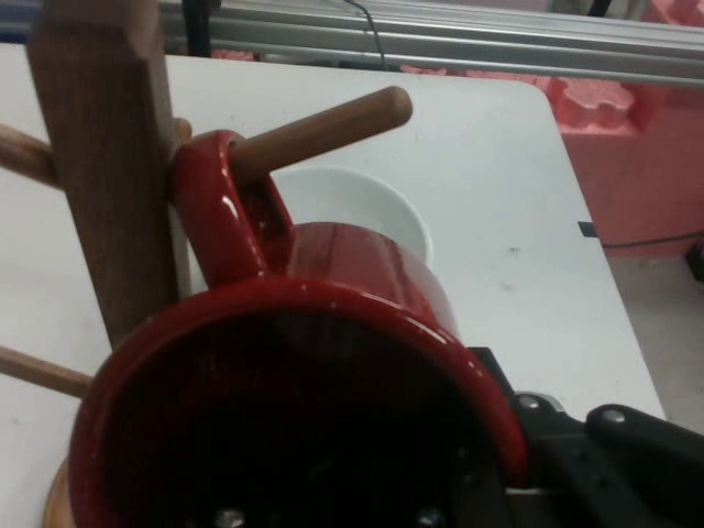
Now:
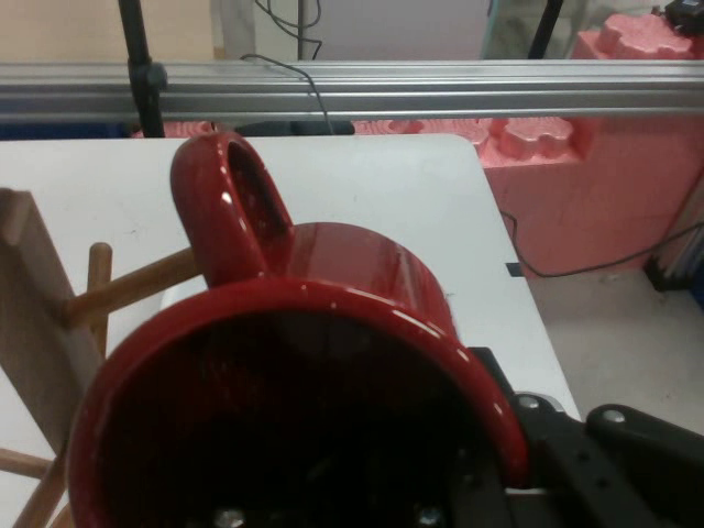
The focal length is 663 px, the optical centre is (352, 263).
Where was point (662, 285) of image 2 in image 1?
[702, 276]
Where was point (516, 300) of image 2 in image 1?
[587, 264]
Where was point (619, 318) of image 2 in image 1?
[657, 305]
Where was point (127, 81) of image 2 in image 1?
[178, 2]
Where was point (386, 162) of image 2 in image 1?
[451, 105]
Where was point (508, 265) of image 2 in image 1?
[581, 224]
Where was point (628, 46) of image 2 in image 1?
[703, 14]
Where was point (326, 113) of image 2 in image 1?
[383, 56]
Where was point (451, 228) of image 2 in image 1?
[519, 179]
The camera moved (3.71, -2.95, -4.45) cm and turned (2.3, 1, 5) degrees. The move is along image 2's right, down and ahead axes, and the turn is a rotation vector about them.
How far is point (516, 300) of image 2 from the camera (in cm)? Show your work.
Same point in image 1: (587, 264)
Lens distortion: small
With the camera's turn undone = (587, 264) rotated by (-2.3, -1, -5) degrees = (574, 271)
Disparity in x = 574 − 516 = 58 px
Pixels from centre = 574 − 352 = 222 px
Depth = (focal length × move right − pixels from centre × move ahead) / disparity = (663 × 3.71 − 222 × (-4.45)) / 58 = (2459.73 − (-987.9)) / 58 = 3447.63 / 58 = 59.4 cm
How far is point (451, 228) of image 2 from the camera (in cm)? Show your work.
Same point in image 1: (519, 179)
Lens distortion: small
With the camera's turn undone = (519, 179) rotated by (-2.3, -1, -5) degrees = (499, 193)
Disparity in x = 499 − 451 = 48 px
Pixels from centre = 499 − 352 = 147 px
Depth = (focal length × move right − pixels from centre × move ahead) / disparity = (663 × 3.71 − 147 × (-4.45)) / 48 = (2459.73 − (-654.15)) / 48 = 3113.88 / 48 = 64.9 cm
